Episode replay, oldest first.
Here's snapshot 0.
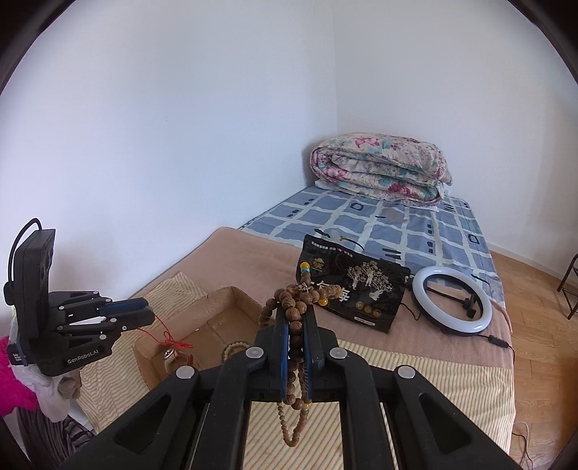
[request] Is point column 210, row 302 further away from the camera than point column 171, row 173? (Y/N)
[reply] N
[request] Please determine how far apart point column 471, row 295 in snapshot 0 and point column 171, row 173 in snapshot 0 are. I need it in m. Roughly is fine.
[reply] 0.90 m
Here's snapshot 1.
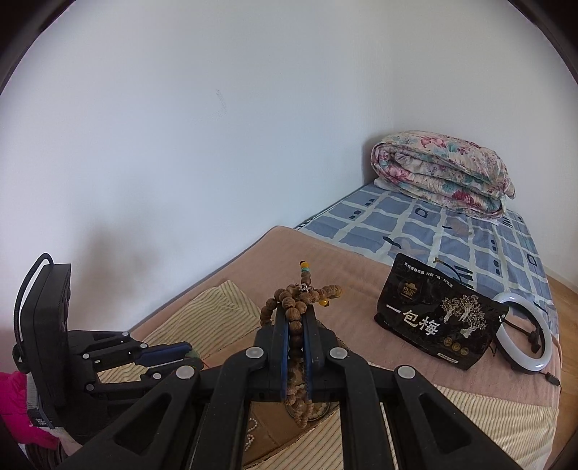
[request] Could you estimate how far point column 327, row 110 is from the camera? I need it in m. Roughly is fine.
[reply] 0.68 m
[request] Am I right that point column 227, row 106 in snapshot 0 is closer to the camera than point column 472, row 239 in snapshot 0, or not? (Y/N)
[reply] Y
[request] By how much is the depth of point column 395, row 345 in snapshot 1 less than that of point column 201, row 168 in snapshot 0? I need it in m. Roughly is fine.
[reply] 0.28 m
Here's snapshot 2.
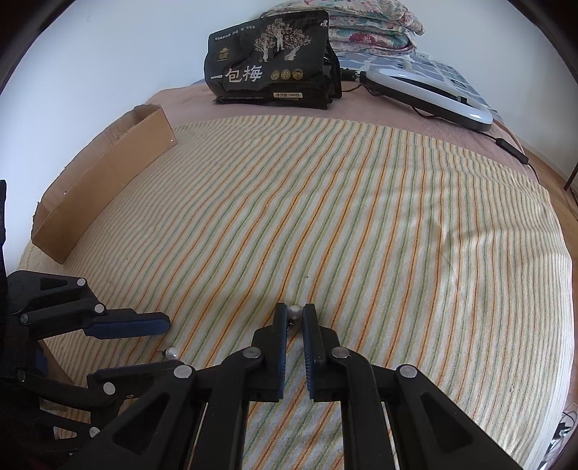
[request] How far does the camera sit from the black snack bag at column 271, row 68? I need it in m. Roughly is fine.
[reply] 0.24 m
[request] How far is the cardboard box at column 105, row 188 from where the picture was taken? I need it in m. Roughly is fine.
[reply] 0.20 m
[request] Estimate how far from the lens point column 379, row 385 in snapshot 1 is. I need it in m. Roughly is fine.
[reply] 0.07 m
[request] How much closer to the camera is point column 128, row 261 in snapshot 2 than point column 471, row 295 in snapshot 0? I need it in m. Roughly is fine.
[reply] 0.28 m
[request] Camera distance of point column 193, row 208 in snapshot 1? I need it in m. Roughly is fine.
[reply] 0.46 m
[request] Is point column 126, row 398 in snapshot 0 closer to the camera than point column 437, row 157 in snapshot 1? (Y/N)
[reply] Y
